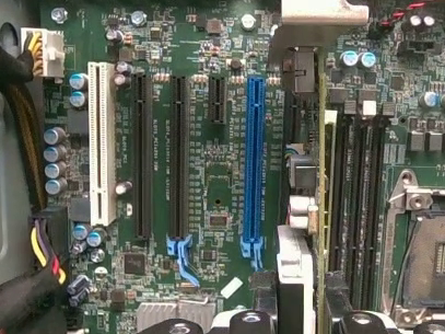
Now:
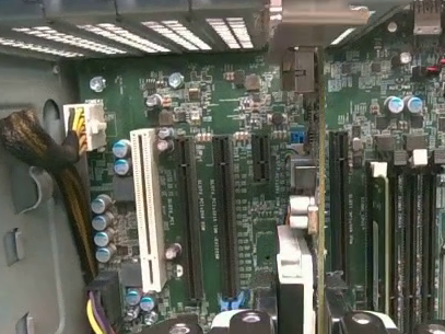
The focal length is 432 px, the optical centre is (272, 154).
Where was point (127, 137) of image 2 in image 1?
[85, 70]
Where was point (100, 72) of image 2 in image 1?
[62, 4]
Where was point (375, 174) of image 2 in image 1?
[325, 121]
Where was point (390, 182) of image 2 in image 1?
[340, 131]
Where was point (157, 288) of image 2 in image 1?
[105, 222]
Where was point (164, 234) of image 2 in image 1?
[116, 172]
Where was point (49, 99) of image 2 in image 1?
[7, 22]
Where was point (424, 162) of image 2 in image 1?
[373, 113]
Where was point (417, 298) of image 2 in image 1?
[360, 250]
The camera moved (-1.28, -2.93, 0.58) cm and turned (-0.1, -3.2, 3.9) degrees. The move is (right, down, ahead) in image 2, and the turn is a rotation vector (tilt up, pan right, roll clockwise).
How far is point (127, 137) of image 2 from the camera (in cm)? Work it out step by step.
Same point in image 1: (85, 70)
Lens distortion: small
Corrected for the turn = (85, 70) rotated by (0.1, 3.2, -3.9) degrees = (108, 83)
Shift in y = 83 - 137 = -54 px
Pixels from centre = 83 - 154 = -71 px
Depth = (focal length × move down - pixels from centre × move ahead) / shift = (432 × (-2.93) - (-71) × 0.58) / (-54) = (-1265.76 - (-41.18)) / (-54) = -1224.58 / (-54) = 22.7 cm
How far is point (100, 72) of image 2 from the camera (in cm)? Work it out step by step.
Same point in image 1: (62, 4)
Lens distortion: small
Corrected for the turn = (62, 4) rotated by (0.1, 3.2, -3.9) degrees = (82, 20)
Shift in y = 20 - 72 = -52 px
Pixels from centre = 20 - 154 = -134 px
Depth = (focal length × move down - pixels from centre × move ahead) / shift = (432 × (-2.93) - (-134) × 0.58) / (-52) = (-1265.76 - (-77.72)) / (-52) = -1188.04 / (-52) = 22.8 cm
